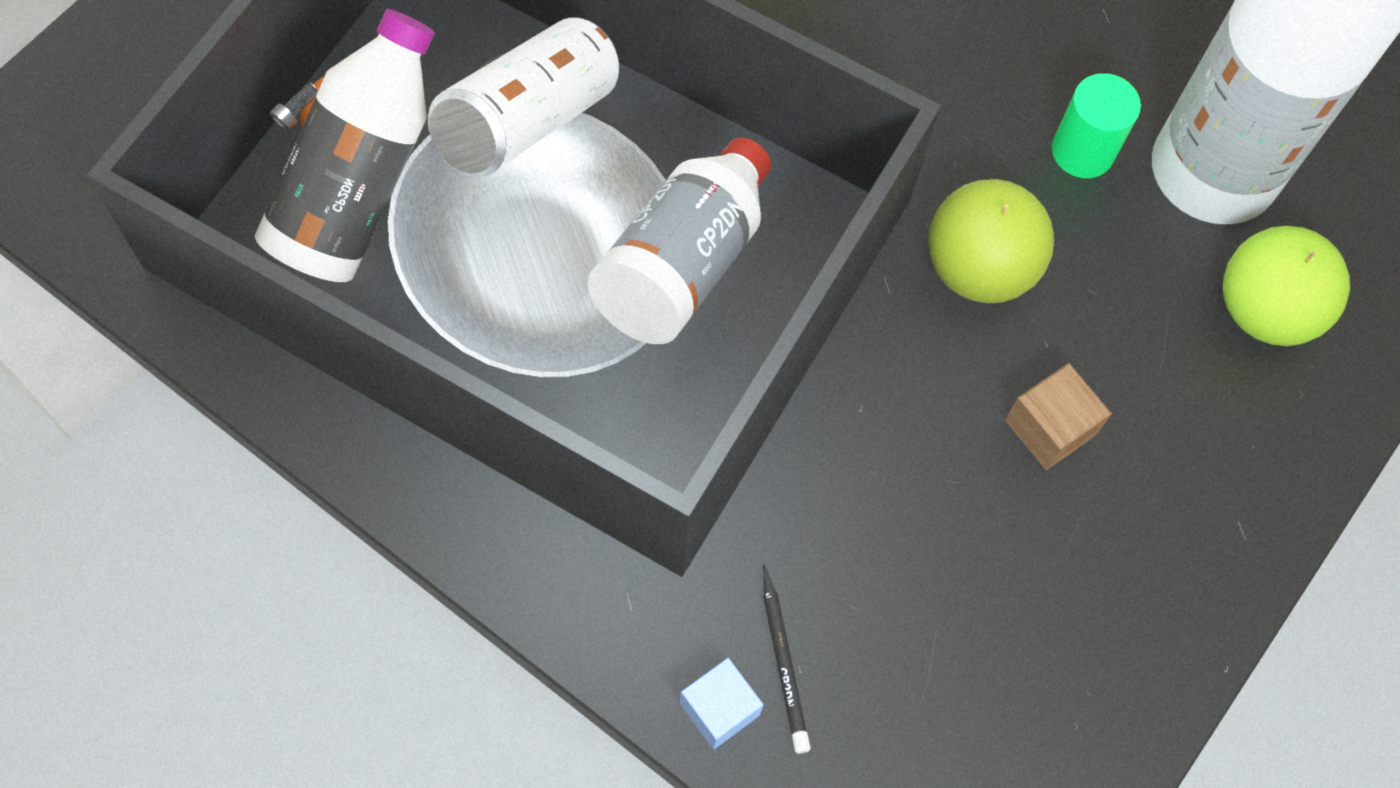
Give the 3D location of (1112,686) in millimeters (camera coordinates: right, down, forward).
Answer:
(245, 174, 980)

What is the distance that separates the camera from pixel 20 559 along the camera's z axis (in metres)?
1.748

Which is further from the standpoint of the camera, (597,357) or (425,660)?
(425,660)

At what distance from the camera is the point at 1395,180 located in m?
1.119

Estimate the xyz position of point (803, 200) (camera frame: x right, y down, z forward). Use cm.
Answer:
(6.8, -12.8, 109.2)

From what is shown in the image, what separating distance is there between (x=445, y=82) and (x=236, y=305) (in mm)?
218

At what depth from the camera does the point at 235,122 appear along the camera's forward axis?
1.051 meters

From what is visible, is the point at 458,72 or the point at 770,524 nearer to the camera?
the point at 770,524

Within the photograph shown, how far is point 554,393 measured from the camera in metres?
1.033

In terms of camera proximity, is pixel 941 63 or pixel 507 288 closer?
pixel 507 288

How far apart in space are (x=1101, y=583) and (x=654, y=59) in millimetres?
446

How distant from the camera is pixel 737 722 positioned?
92.9cm

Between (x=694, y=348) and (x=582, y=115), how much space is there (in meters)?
0.162

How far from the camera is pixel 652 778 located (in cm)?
168.8

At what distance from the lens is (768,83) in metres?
1.049

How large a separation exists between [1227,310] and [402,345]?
0.535 meters

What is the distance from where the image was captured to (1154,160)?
3.646 ft
